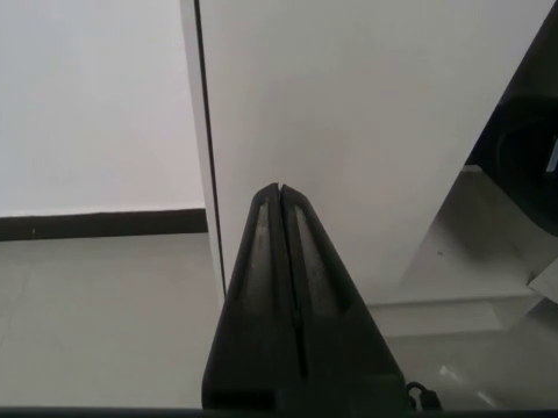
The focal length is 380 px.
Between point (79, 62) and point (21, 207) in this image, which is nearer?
point (79, 62)

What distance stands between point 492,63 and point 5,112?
21.88 inches

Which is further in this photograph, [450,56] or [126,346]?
[126,346]

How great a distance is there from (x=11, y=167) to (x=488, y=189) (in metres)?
0.746

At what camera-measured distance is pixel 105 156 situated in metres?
0.542

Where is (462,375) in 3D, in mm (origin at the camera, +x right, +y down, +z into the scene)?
(273, 250, 578)

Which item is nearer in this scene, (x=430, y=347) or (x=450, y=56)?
(x=450, y=56)

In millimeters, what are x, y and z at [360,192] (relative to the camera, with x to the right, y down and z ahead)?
(70, -14, 334)

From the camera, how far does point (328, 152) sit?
29.6cm

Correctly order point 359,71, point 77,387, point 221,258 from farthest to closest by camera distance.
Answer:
point 77,387
point 221,258
point 359,71

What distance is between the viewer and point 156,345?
0.555 metres

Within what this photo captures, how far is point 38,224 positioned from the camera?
602mm

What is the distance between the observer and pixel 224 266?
387mm

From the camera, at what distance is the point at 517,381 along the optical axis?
579 millimetres

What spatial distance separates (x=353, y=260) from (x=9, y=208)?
0.554m

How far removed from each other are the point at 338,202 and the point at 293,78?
130mm

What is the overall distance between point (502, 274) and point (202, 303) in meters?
0.442

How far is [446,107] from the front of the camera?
27.9 cm

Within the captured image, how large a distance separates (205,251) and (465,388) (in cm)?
45.0

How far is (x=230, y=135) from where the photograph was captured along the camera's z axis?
27.1 centimetres

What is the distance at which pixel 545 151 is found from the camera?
0.343 m

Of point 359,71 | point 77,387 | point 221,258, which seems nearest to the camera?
point 359,71

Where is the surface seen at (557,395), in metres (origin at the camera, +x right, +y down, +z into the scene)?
(0.404, 0.272, 0.572)
